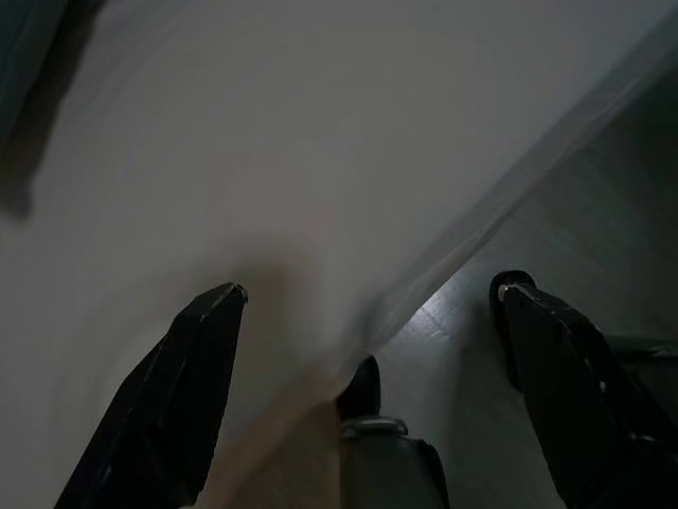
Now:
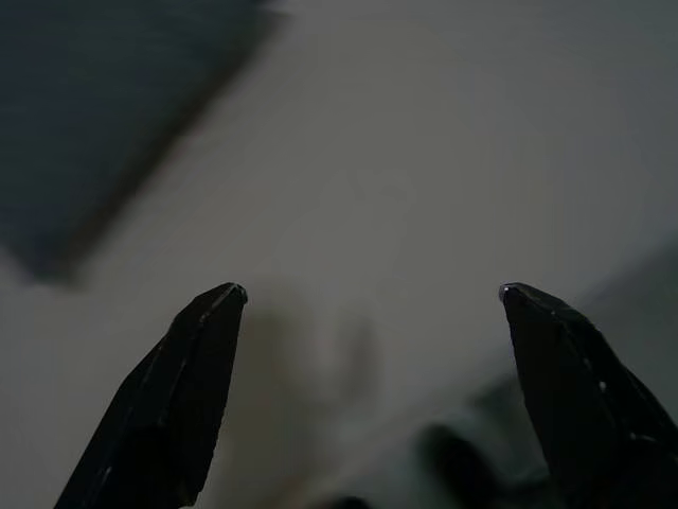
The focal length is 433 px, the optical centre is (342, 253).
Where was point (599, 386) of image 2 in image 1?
on the gripper
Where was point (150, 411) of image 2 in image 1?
on the gripper
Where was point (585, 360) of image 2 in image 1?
on the gripper
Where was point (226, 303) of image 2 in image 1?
on the gripper
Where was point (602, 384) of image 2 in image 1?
on the gripper
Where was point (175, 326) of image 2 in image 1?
on the gripper
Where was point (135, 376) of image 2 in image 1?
on the gripper
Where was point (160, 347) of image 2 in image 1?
on the gripper
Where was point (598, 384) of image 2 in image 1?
on the gripper
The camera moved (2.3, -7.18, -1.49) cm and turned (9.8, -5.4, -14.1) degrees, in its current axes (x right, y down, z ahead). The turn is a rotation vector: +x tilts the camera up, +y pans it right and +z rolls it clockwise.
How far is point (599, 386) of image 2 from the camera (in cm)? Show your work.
Match in image 1: it moves with the camera, so can't triangulate
Depth by eye ≈ 7.2 cm
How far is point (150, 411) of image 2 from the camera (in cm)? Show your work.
Match in image 1: it moves with the camera, so can't triangulate
Depth by eye ≈ 6.7 cm
